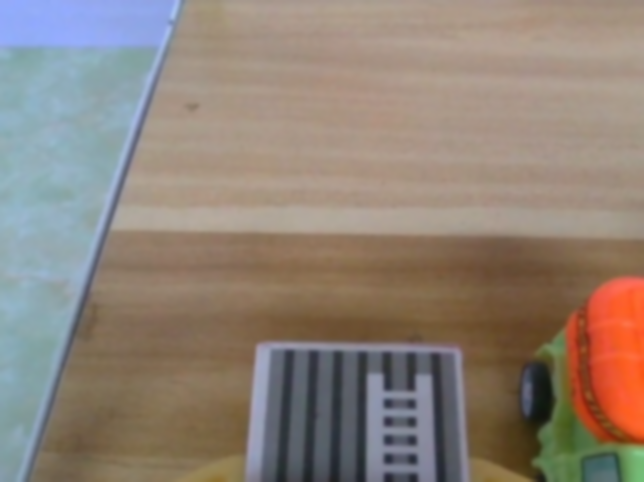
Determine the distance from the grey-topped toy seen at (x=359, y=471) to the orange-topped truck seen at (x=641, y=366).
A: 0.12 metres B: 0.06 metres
B
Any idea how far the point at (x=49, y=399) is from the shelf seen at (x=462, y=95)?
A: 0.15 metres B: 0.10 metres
A
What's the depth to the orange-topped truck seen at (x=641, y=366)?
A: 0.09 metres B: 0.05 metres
A
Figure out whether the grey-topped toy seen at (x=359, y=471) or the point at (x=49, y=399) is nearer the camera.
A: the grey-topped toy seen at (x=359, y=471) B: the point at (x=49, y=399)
A
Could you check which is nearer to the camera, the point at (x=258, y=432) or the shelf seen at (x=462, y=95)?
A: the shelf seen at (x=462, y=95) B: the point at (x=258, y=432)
B
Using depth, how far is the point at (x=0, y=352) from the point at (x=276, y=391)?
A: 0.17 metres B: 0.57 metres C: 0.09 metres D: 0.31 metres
D
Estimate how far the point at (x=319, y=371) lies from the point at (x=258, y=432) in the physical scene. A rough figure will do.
0.01 metres
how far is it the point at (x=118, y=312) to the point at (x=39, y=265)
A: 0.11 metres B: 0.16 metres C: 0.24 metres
C
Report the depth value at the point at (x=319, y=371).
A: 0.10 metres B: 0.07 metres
B
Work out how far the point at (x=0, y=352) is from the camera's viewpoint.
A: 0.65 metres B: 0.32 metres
B
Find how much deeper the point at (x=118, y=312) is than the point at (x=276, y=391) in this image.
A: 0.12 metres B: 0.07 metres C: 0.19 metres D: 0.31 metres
B
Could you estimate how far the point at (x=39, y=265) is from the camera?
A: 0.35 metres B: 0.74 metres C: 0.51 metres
A
